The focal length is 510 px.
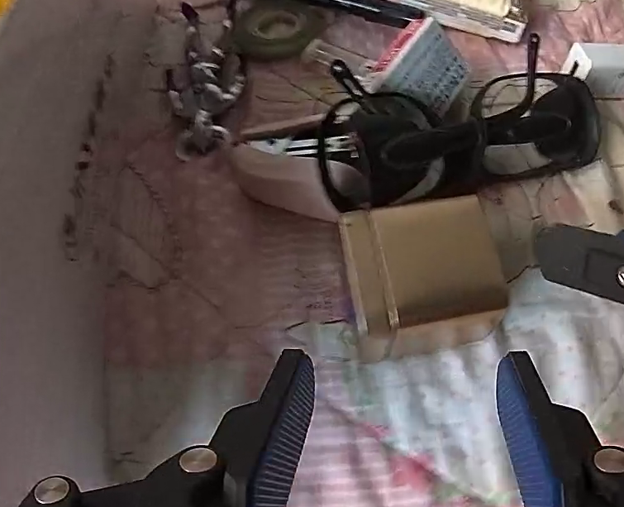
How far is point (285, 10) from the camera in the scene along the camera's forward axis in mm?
287

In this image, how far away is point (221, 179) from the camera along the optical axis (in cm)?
23.9

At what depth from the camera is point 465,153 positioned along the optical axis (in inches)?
8.20

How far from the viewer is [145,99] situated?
265 mm

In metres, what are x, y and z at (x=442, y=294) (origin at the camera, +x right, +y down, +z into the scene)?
(0.043, 0.014, 0.164)

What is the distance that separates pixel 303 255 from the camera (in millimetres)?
220

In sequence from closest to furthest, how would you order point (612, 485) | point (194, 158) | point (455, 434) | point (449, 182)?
point (612, 485) → point (455, 434) → point (449, 182) → point (194, 158)

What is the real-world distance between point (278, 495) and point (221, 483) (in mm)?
15

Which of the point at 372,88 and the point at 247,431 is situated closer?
the point at 247,431

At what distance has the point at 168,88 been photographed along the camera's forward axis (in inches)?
10.37

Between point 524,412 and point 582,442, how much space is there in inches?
0.59

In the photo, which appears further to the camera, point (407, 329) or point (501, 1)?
point (501, 1)

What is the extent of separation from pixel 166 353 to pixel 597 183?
0.221 metres

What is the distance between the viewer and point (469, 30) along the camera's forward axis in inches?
10.76

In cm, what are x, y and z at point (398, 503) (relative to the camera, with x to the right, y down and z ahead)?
(2.9, 9.5, 17.4)

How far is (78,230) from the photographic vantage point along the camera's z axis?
19.4 cm

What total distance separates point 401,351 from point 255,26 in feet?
0.679

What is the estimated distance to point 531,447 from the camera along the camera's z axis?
83 mm

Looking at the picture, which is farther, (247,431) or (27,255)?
(27,255)

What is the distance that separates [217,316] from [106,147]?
97 mm

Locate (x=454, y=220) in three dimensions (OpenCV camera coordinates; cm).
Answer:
(5.0, -1.2, 17.3)

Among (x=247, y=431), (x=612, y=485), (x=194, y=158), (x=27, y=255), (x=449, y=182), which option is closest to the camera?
(x=612, y=485)

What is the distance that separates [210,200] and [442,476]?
0.157 meters
